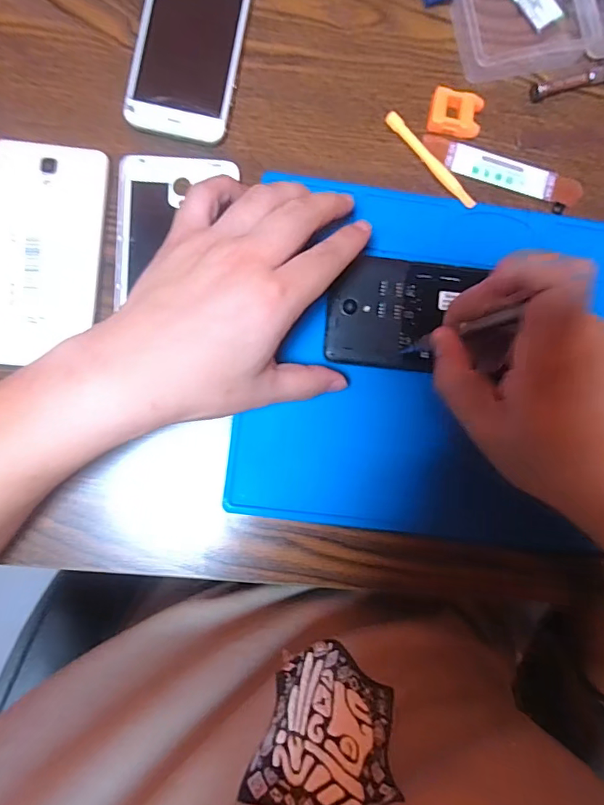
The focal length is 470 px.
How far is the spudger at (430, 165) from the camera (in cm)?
32.6
